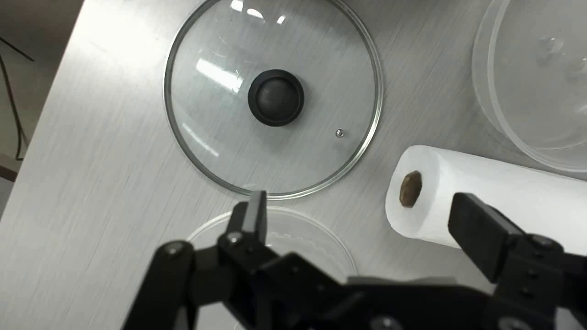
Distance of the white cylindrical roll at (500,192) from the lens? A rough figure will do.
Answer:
13 in.
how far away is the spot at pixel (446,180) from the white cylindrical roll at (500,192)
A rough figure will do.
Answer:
2 in.
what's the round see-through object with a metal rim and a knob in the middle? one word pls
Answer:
Lid
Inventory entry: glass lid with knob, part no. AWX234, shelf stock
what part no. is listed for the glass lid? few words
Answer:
Part no. AWX234
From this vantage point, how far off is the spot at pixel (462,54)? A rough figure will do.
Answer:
16 in.
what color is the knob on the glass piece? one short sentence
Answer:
The knob is black.
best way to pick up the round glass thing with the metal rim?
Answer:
Grip it by the center knob
